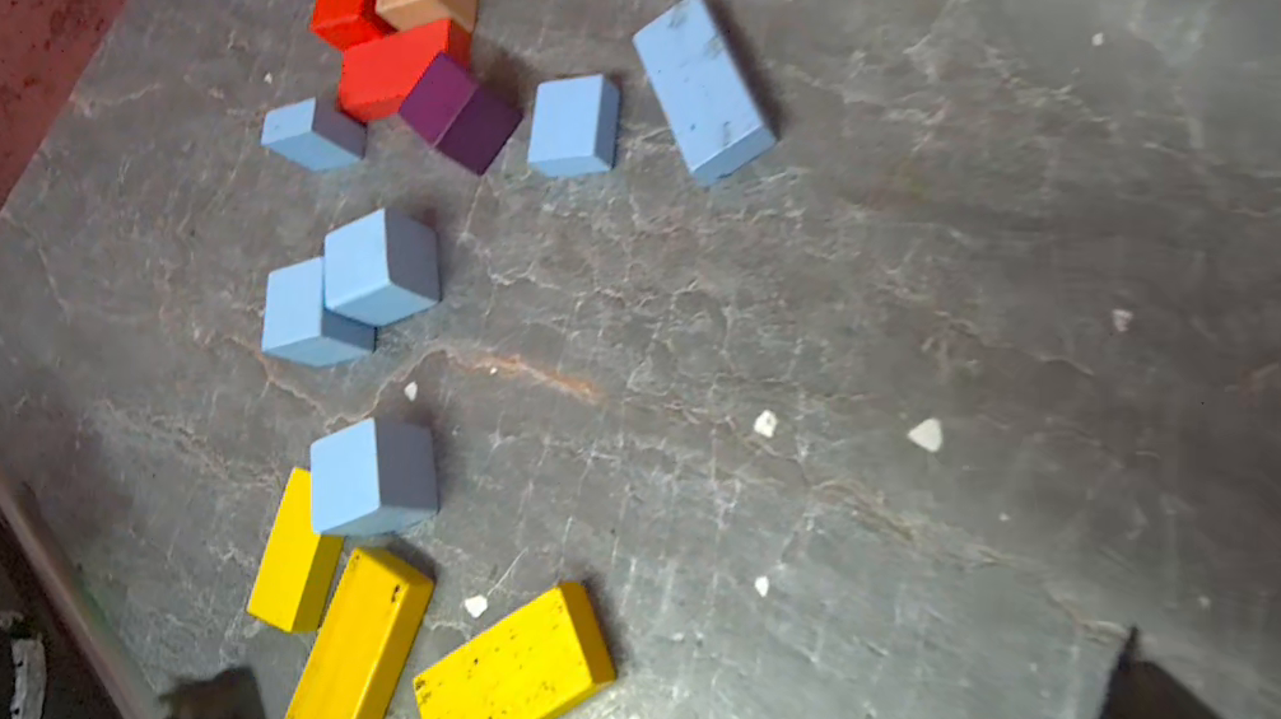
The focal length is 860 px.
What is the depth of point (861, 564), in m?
0.241
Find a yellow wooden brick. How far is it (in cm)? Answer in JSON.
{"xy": [530, 671], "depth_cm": 25.7}
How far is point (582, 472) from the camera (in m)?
0.287
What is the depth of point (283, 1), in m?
0.439
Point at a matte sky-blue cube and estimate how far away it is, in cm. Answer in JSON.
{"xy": [573, 145], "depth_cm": 31.1}
